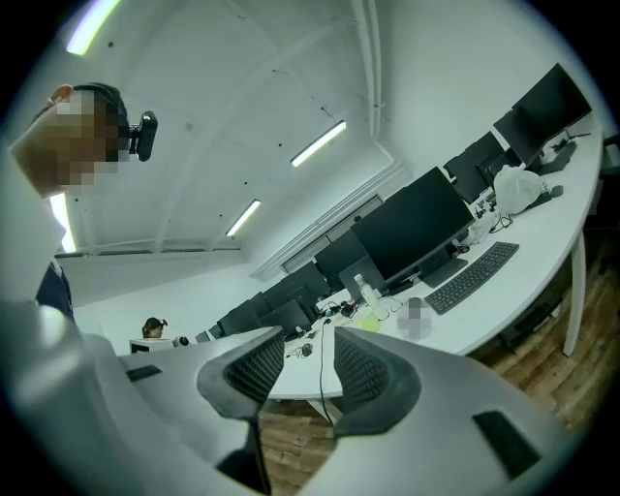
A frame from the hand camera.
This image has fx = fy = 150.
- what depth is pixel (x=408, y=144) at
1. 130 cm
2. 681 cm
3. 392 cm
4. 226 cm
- 4
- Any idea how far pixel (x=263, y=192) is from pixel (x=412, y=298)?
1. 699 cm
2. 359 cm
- 2
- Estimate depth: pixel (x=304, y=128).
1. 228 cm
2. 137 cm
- 1
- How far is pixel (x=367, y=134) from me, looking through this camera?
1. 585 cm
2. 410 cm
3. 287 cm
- 3
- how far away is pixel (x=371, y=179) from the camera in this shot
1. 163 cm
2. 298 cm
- 2
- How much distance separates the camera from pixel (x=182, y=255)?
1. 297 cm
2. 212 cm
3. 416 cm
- 1
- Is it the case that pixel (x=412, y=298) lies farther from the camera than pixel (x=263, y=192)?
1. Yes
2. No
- 2
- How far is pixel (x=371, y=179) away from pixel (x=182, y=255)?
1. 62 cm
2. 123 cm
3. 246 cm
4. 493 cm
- 4
